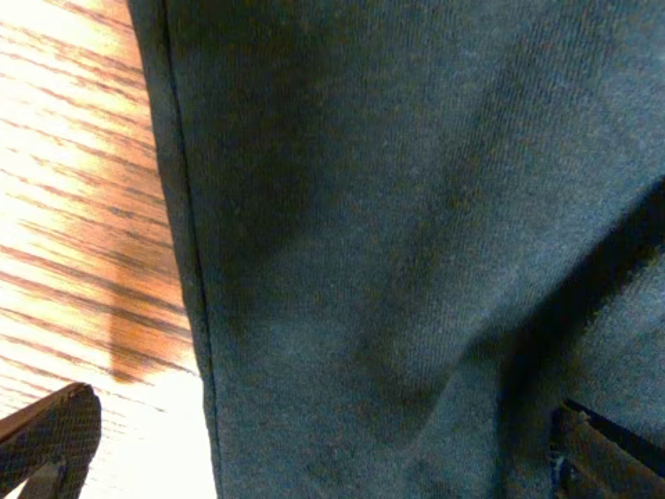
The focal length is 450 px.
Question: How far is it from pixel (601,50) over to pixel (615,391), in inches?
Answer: About 2.7 inches apart.

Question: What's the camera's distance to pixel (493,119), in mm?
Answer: Somewhere near 81 millimeters.

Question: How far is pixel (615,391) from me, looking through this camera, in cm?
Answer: Its depth is about 9.5 centimeters.

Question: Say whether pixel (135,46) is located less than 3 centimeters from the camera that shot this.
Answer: nope

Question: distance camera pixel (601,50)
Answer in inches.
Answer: That's 3.0 inches.

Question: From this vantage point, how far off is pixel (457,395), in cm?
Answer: Maybe 10.1 centimeters.

